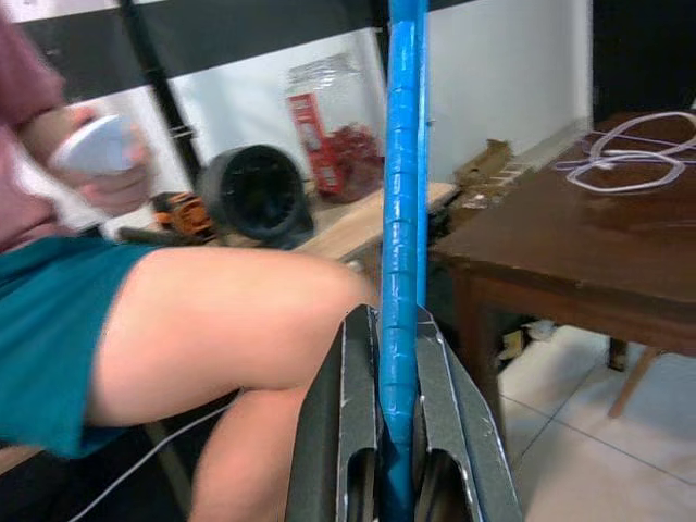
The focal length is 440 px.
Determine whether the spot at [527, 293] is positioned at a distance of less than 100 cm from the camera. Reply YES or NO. YES
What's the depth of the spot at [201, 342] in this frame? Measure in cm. ~36.3 cm
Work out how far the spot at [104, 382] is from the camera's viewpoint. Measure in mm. ~356 mm
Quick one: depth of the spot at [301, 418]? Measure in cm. ~7.3 cm
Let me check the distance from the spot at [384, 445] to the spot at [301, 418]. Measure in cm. ~1.4 cm
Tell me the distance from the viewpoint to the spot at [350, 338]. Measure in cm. ~8.7 cm
